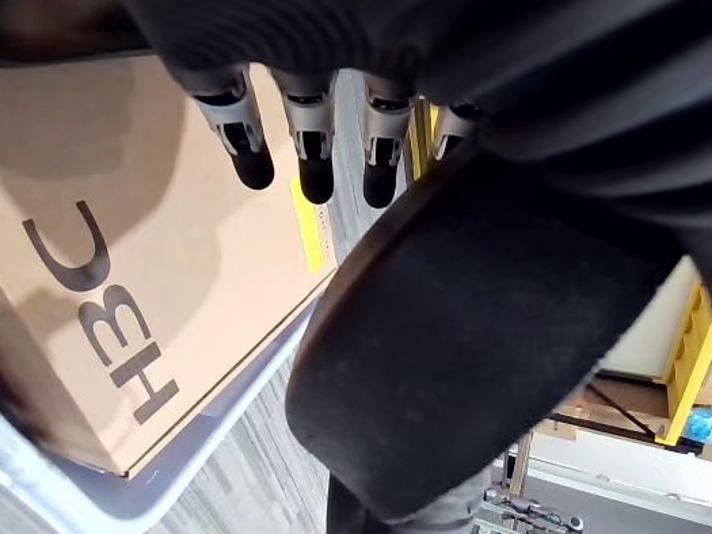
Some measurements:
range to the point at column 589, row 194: 8.9 centimetres
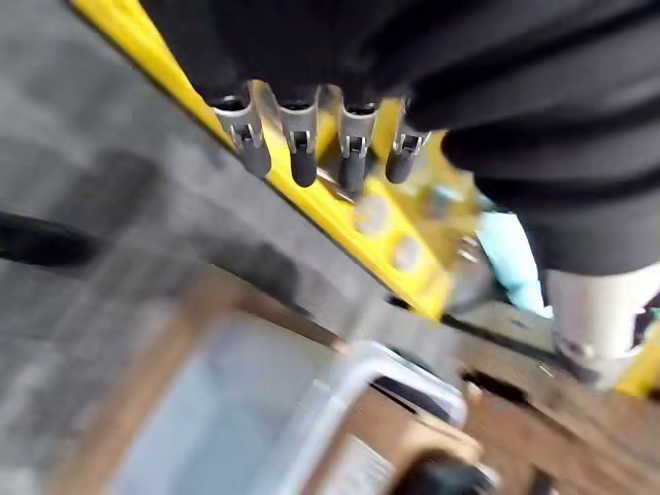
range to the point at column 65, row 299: 54.0 centimetres
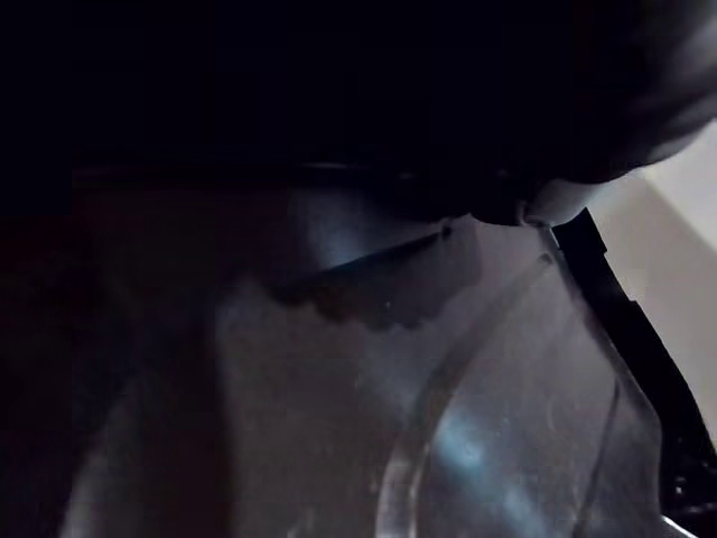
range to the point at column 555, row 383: 14.1 centimetres
